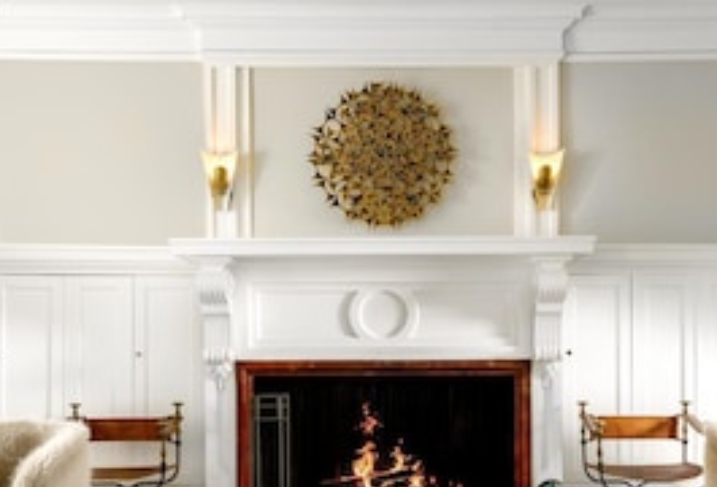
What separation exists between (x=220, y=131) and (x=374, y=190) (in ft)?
2.73

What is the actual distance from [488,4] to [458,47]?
254 millimetres

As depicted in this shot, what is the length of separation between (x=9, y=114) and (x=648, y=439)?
11.8 feet

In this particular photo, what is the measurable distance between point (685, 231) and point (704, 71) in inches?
32.0

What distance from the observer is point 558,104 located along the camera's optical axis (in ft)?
16.4

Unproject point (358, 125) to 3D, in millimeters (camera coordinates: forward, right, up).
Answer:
(4959, 4, 574)

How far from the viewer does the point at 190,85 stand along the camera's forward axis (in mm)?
5070

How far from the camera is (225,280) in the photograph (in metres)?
4.68

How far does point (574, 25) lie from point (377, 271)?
5.19ft

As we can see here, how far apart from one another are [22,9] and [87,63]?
383mm

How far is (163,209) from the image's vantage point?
16.4 feet

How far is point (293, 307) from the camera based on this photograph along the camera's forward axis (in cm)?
479

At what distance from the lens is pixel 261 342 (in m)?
4.77

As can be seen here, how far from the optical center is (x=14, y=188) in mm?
5024

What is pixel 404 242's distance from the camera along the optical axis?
183 inches

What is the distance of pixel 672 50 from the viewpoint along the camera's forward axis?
5.01 meters

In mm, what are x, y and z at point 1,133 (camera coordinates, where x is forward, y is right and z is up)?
(5054, -1802, 536)

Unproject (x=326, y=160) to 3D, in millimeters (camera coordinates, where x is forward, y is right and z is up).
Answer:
(4964, -160, 401)
